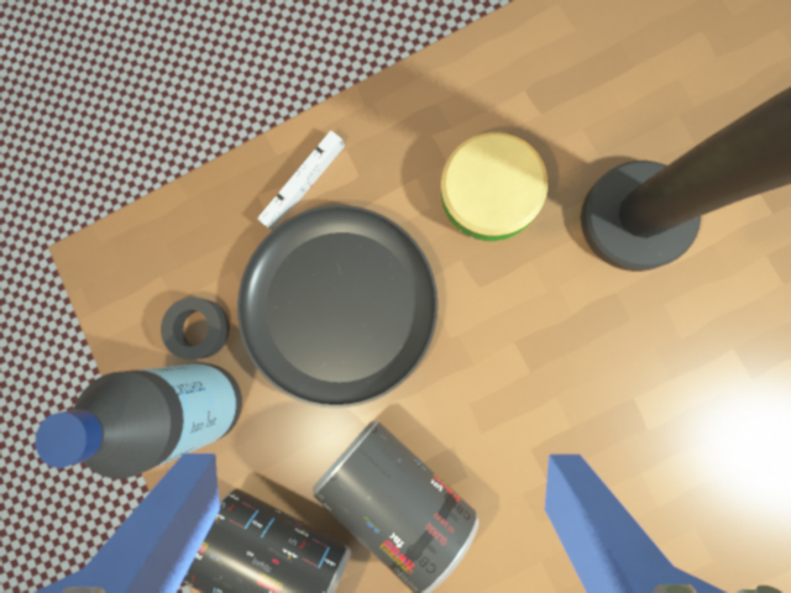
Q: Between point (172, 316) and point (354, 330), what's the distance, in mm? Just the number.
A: 157
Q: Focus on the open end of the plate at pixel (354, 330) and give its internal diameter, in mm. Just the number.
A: 166
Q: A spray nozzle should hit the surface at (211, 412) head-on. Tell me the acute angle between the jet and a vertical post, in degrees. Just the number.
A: 90
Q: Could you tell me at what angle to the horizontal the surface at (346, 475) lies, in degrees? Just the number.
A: 3
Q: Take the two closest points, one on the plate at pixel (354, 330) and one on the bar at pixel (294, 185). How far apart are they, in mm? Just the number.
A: 7
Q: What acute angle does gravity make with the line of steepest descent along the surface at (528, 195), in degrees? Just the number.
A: 90
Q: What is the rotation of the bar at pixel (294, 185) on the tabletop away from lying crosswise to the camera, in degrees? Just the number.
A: 50
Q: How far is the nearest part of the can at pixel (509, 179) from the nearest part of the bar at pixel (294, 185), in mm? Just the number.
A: 95
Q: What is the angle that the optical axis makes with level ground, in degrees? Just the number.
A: 83
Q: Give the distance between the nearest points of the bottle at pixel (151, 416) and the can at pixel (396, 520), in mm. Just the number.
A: 89
